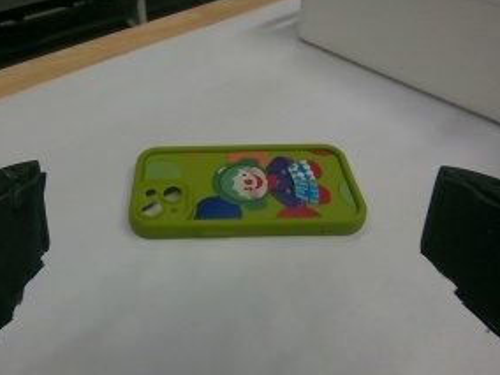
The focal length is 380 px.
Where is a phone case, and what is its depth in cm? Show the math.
Position in the image: (263, 189)
Edge pixels: (132, 193), (357, 189)
Size in pixels = √((357 - 132)² + (193 - 189)²) = 225 px
Physical size ≈ 14.8 cm
Distance from the camera = focal length × physical size / size in pixels = 380 × 14.8 / 225 = 25.0 cm
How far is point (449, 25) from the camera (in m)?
0.305
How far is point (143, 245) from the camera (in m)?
0.234
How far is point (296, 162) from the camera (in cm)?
27.0
